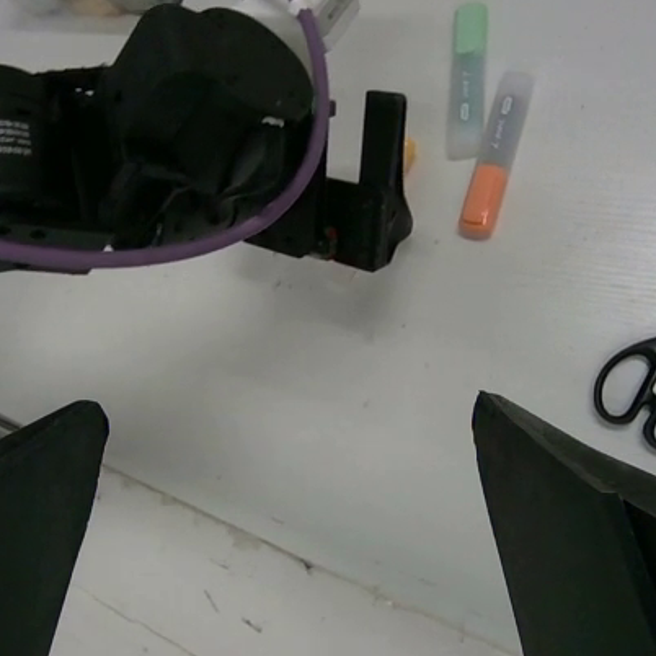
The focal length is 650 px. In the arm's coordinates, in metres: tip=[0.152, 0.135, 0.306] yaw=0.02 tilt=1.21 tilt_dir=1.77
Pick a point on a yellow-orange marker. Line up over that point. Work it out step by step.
Yellow-orange marker: pixel (487, 191)
Where the gripper would land: (504, 481)
Gap right in the image ~ 0.010 m, ignoring height (the point only appears left of the landing spot because of the viewpoint)
Gap up in the image ~ 0.186 m
Image right, in the arm's axes = (cos(yaw), sin(yaw)) = (cos(0.02), sin(0.02)) = (1.000, 0.020)
Image up, in the arm's axes = (-sin(yaw), cos(yaw)) = (-0.020, 1.000)
Move = gap right * image right + gap up * image up = 0.010 * (1.000, 0.020) + 0.186 * (-0.020, 1.000) = (0.006, 0.186) m
Goal = tip + move = (0.152, 0.135) + (0.006, 0.186) = (0.158, 0.321) m
Distance to move = sqrt(0.006**2 + 0.186**2) = 0.186 m
Lined up already (within 0.02 m)? 0.186 >= 0.02, so no
